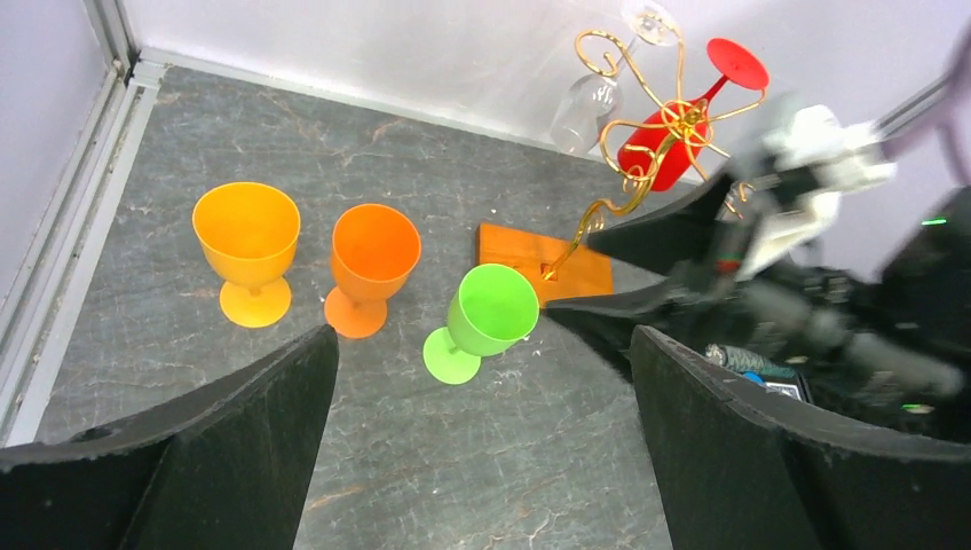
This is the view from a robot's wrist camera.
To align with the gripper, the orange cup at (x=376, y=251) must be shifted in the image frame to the right.
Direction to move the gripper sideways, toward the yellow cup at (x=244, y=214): left.
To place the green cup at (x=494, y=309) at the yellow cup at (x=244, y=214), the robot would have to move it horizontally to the left in the image.
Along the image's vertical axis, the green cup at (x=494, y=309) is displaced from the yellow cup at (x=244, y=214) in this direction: down.
